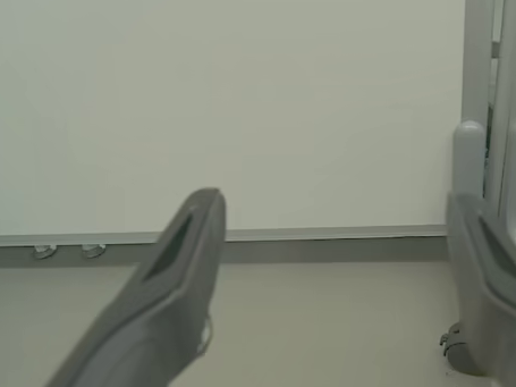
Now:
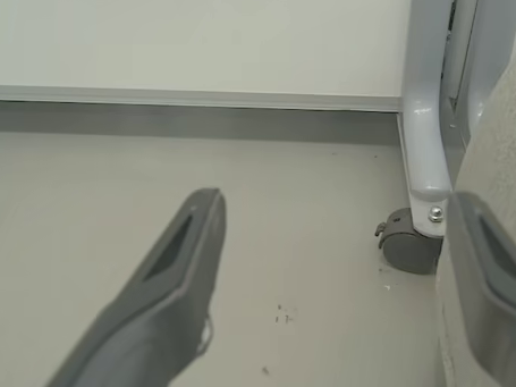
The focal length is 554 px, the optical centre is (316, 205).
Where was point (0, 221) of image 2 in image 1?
hidden
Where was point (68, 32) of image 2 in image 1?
[185, 193]
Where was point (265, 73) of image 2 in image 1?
[339, 213]
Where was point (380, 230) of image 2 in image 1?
[443, 341]
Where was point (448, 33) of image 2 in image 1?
[484, 176]
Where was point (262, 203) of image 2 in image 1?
[342, 320]
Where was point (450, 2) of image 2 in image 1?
[484, 154]
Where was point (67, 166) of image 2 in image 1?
hidden
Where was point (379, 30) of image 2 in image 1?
[428, 176]
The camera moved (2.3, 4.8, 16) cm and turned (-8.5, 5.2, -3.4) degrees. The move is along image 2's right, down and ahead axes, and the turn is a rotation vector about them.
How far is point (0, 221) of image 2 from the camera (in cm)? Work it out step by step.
In image 1: hidden, so can't triangulate
Estimated depth ≈ 63.6 cm
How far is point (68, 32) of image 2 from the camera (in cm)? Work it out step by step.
In image 1: (185, 193)
Lens distortion: small
With the camera's turn undone = (185, 193) rotated by (8.5, -5.2, 3.4) degrees = (132, 99)
Disparity in y = 99 - 32 = 67 px
Pixels from centre = 99 - 205 = -106 px
Depth = (focal length × move down - pixels from centre × move ahead) / disparity = (554 × 4.8 - (-106) × 16) / 67 = (2659.2 - (-1696)) / 67 = 4355.2 / 67 = 65.0 cm
